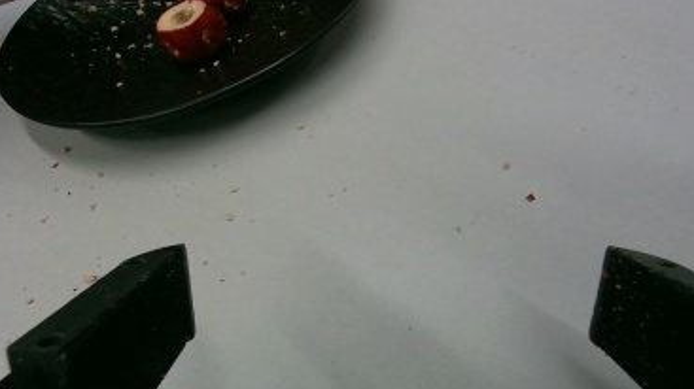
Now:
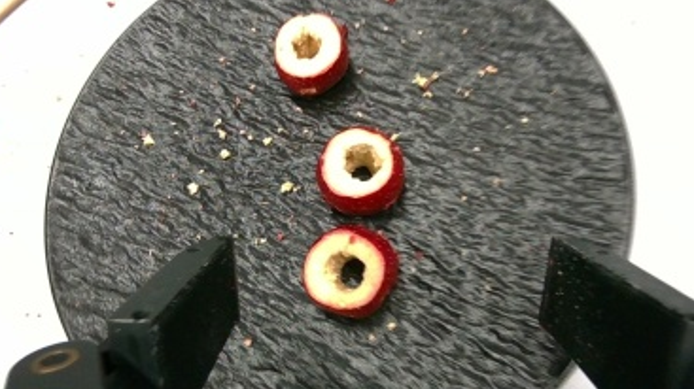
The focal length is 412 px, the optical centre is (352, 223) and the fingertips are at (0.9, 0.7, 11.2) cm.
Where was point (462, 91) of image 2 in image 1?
out of view
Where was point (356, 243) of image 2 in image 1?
[191, 3]
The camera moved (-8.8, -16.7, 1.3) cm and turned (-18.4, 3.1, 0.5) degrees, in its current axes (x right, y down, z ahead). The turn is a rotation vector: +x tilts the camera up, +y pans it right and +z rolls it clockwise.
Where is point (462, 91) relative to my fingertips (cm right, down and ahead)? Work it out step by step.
Match in image 1: out of view, so can't triangulate
Estimated depth: about 15.6 cm
Right of the camera = (x - centre x) * depth / focal length = (462 - 352) * 15.6 / 412 = 4.2 cm
Down from the camera = (y - centre y) * depth / focal length = (91 - 223) * 15.6 / 412 = -5.0 cm
Offset = (right, down, depth) - fingertips = (4.2, -5.0, 15.6) - (0.9, 0.7, 11.2) = (3.3, -5.7, 4.4) cm
Would closing now pinch that exact spot? no
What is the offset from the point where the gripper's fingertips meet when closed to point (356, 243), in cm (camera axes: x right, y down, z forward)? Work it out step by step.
Match in image 1: (191, 3)
Lens distortion: small
Corrected for the turn = (191, 3) rotated by (18.4, -3.1, -0.5) degrees = (110, -220)
Shift in y = -220 - 243 = -463 px
Pixels from centre = -220 - 223 = -443 px
Depth = (focal length * move down - pixels from centre * move ahead) / shift = (412 * (-16.7) - (-443) * 1.3) / (-463) = (-6880.4 - (-575.9)) / (-463) = -6304.5 / (-463) = 13.6 cm
Right of the camera = (x - centre x) * depth / focal length = (356 - 352) * 13.6 / 412 = 0.1 cm
Down from the camera = (y - centre y) * depth / focal length = (243 - 223) * 13.6 / 412 = 0.7 cm
Offset = (right, down, depth) - fingertips = (0.1, 0.7, 13.6) - (0.9, 0.7, 11.2) = (-0.8, 0.0, 2.4) cm
Would closing now pinch that exact spot? no
